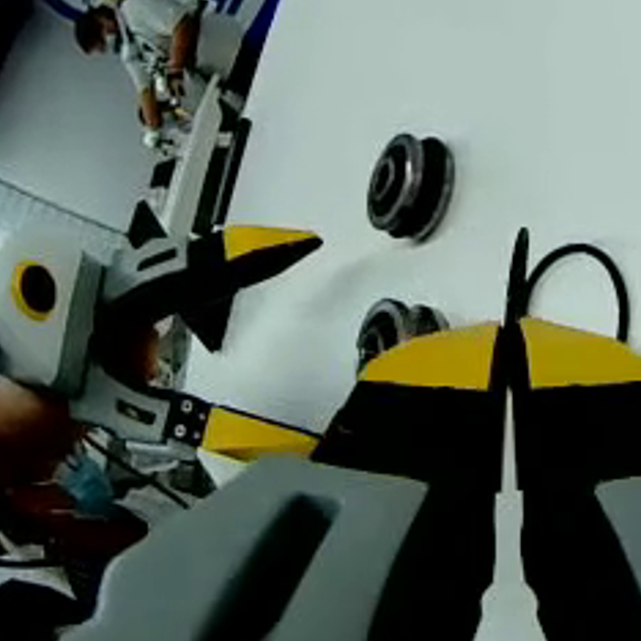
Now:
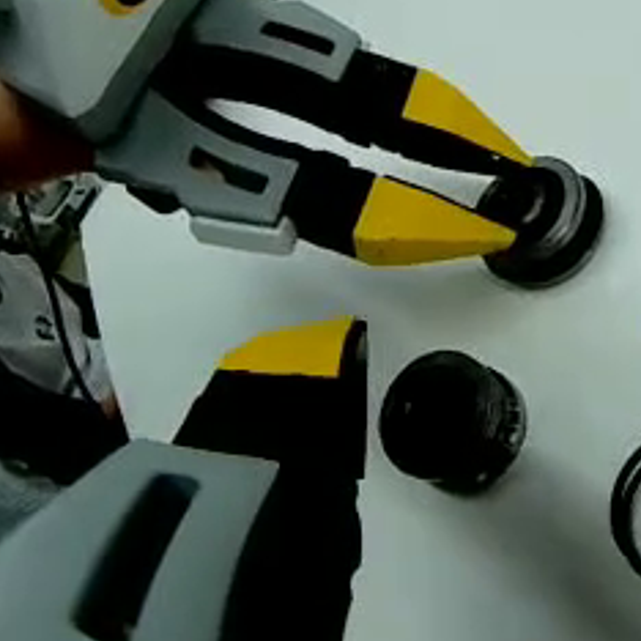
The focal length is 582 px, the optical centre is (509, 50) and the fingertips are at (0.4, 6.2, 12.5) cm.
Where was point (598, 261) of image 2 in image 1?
[454, 211]
